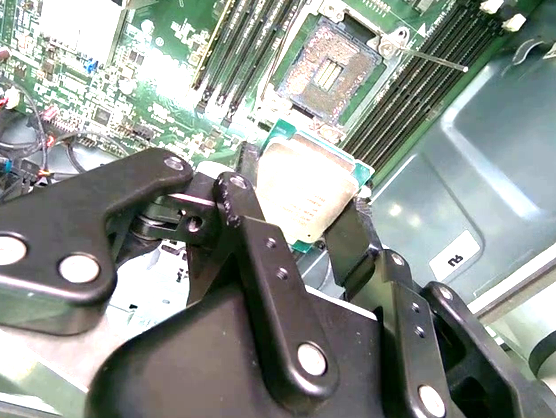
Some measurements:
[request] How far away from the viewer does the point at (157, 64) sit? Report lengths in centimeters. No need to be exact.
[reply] 25
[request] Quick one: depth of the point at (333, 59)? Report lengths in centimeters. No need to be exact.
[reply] 24
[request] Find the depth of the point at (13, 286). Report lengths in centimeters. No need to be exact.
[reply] 5
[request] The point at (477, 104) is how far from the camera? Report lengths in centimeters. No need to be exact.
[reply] 24
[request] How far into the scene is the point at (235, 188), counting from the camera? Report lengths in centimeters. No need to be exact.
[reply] 11
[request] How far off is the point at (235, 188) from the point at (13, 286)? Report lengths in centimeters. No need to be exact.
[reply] 6
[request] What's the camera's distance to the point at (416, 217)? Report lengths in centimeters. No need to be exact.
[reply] 24
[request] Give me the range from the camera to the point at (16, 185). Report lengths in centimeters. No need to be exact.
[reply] 24
